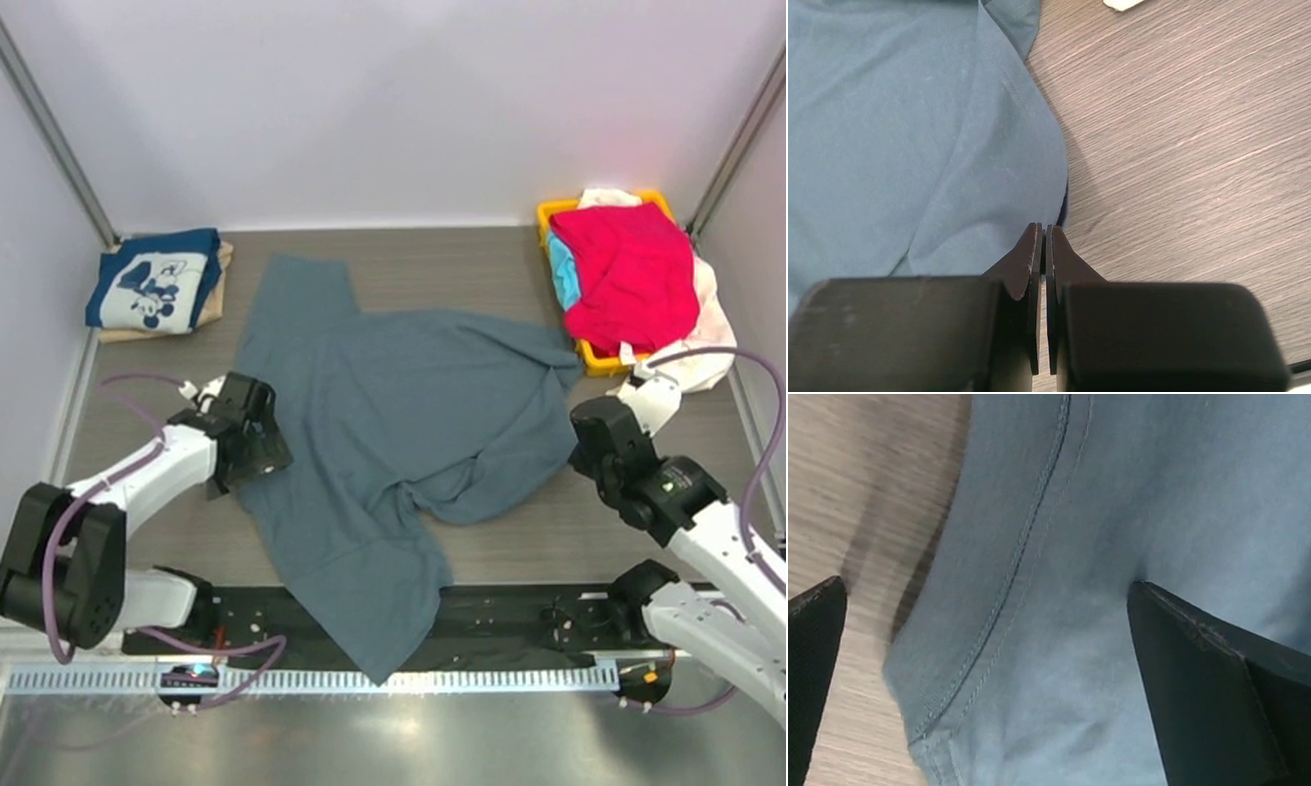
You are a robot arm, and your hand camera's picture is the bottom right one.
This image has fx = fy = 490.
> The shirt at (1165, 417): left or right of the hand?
Right
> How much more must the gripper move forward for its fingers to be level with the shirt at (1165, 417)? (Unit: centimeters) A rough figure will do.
3 centimeters
